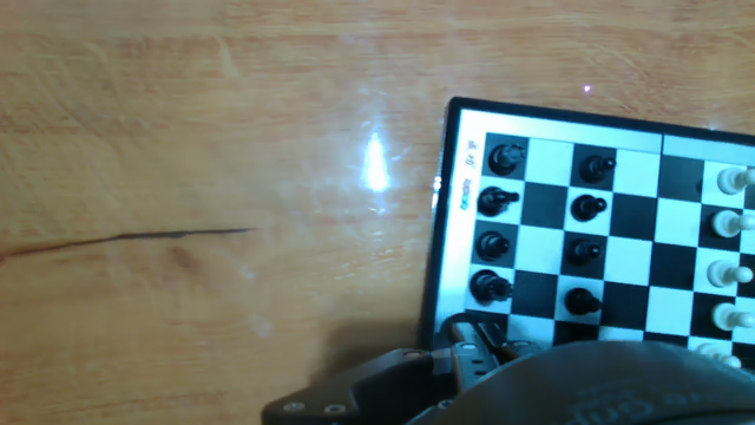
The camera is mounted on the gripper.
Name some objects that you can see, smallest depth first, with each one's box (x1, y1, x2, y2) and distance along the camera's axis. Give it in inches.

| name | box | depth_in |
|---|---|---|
| black chess piece | [488, 144, 526, 176] | 10.1 |
| black chess piece | [475, 231, 510, 261] | 10.2 |
| black chess piece | [478, 187, 520, 217] | 10.2 |
| black chess piece | [470, 270, 512, 303] | 10.2 |
| black chess piece | [571, 195, 608, 222] | 10.3 |
| black chess piece | [565, 288, 602, 315] | 10.4 |
| black chess piece | [566, 238, 603, 266] | 10.4 |
| black chess piece | [579, 156, 617, 183] | 10.4 |
| white chess piece | [713, 303, 755, 331] | 10.5 |
| white chess piece | [695, 344, 742, 368] | 10.5 |
| white chess piece | [707, 260, 754, 287] | 10.5 |
| white chess piece | [713, 210, 755, 237] | 10.6 |
| chess board | [422, 98, 755, 368] | 10.6 |
| white chess piece | [717, 168, 755, 195] | 10.7 |

